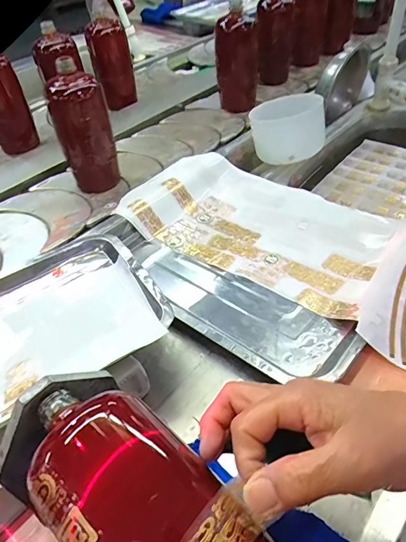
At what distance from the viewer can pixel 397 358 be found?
1.246ft

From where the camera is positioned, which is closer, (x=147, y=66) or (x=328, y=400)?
(x=328, y=400)

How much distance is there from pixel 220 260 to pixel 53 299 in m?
0.215

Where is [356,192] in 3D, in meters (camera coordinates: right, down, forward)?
(0.278, -0.142, 0.713)

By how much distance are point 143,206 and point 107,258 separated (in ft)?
0.449

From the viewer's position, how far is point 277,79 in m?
0.992

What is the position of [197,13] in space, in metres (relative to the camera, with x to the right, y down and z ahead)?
(-0.019, -0.911, 1.394)

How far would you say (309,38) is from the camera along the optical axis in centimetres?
97.7

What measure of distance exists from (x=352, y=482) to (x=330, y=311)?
262 mm

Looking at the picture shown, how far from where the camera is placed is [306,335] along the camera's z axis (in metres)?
0.421

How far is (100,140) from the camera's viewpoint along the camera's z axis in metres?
0.613

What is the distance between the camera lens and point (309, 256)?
0.517m

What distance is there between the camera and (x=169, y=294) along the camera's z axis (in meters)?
0.494

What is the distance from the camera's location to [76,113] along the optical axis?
1.857 ft

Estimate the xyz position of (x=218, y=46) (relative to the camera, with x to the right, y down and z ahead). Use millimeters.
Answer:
(32, -450, 790)

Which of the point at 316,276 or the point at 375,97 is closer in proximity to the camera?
the point at 316,276

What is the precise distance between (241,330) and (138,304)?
0.384ft

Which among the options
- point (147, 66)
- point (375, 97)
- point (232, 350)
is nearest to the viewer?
point (232, 350)

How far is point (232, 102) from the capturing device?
2.817ft

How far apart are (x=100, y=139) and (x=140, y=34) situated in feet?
3.564

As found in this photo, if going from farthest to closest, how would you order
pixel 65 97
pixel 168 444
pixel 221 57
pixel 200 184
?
pixel 221 57
pixel 200 184
pixel 65 97
pixel 168 444

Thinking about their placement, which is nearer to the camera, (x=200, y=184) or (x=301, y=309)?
(x=301, y=309)

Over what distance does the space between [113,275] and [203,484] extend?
0.272 meters
